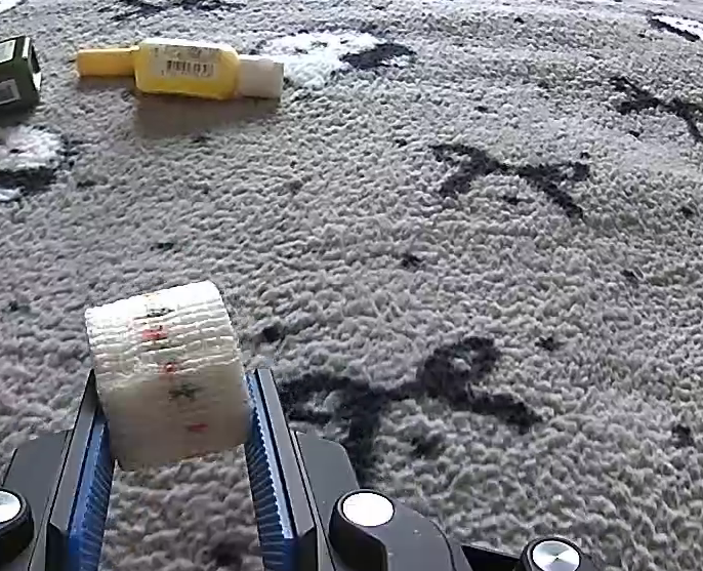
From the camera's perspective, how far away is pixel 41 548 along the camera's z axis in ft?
0.217

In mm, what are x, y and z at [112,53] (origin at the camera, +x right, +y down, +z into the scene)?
(-140, -141, 342)

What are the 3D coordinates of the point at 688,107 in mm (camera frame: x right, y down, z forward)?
(238, -110, 376)

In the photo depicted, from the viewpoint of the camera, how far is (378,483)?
18.7cm

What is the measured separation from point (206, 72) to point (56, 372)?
0.631ft

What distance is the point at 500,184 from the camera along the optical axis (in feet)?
0.956

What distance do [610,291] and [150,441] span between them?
0.677 ft

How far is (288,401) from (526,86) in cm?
26.4

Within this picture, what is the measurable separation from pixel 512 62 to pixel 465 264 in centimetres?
19.4

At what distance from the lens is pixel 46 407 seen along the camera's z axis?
0.619ft

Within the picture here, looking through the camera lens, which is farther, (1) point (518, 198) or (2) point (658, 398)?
(1) point (518, 198)

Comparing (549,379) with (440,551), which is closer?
(440,551)

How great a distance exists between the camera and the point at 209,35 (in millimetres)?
388

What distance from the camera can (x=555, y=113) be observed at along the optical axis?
352mm

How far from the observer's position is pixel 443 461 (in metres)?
0.192

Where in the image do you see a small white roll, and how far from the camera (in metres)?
(169, 376), 0.109 metres

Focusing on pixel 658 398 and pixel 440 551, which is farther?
pixel 658 398

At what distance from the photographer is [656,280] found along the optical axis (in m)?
0.263
